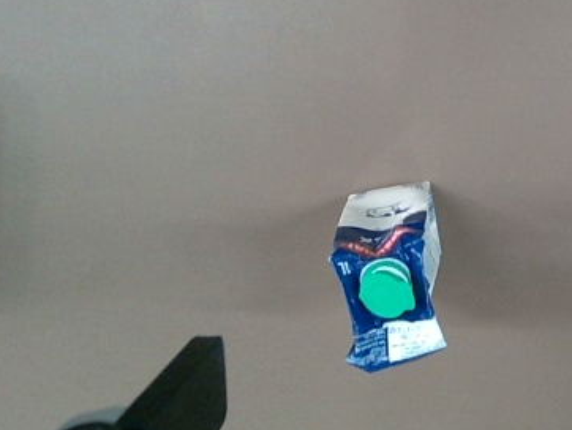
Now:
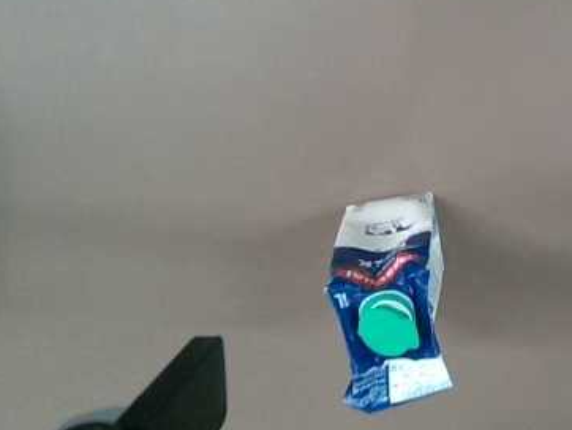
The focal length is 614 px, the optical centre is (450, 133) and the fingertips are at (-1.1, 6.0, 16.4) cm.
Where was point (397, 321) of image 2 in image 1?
[394, 284]
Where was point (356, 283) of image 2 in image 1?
[357, 253]
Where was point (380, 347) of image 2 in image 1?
[379, 309]
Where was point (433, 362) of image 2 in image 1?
[428, 324]
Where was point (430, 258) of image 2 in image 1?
[426, 234]
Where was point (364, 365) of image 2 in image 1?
[364, 327]
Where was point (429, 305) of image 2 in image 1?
[424, 274]
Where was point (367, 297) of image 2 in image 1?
[367, 265]
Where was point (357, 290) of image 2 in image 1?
[358, 258]
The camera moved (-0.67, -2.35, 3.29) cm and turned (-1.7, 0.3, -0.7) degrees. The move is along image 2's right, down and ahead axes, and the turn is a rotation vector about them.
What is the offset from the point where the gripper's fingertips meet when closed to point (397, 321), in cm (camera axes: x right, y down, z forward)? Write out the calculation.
Same point in image 1: (394, 284)
Lens distortion: small
Without the rotation = (394, 284) rotated by (1.7, -0.3, 0.7) degrees = (389, 264)
Disparity in y = 264 - 321 = -57 px
Pixels from centre = 264 - 133 = 131 px
Depth = (focal length × move down - pixels from centre × move ahead) / disparity = (614 × (-2.35) - 131 × 3.29) / (-57) = (-1442.9 - 430.99) / (-57) = -1873.89 / (-57) = 32.9 cm
Right of the camera = (x - centre x) × depth / focal length = (397 - 450) × 32.9 / 614 = -2.8 cm
Down from the camera = (y - centre y) × depth / focal length = (321 - 133) × 32.9 / 614 = 10.1 cm
From the fingertips = (right, down, depth) - fingertips = (-2.8, 10.1, 32.9) - (-1.1, 6.0, 16.4) = (-1.7, 4.1, 16.5) cm
Between the fingers? no
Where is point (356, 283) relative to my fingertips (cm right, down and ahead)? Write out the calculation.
Same point in image 1: (357, 253)
Lens distortion: small
Without the rotation = (357, 253) rotated by (1.7, -0.3, 0.7) degrees = (353, 233)
Disparity in y = 233 - 283 = -50 px
Pixels from centre = 233 - 133 = 100 px
Depth = (focal length × move down - pixels from centre × move ahead) / disparity = (614 × (-2.35) - 100 × 3.29) / (-50) = (-1442.9 - 329) / (-50) = -1771.9 / (-50) = 35.4 cm
Right of the camera = (x - centre x) × depth / focal length = (356 - 450) × 35.4 / 614 = -5.4 cm
Down from the camera = (y - centre y) × depth / focal length = (283 - 133) × 35.4 / 614 = 8.6 cm
From the fingertips = (right, down, depth) - fingertips = (-5.4, 8.6, 35.4) - (-1.1, 6.0, 16.4) = (-4.3, 2.6, 19.0) cm
Between the fingers? no
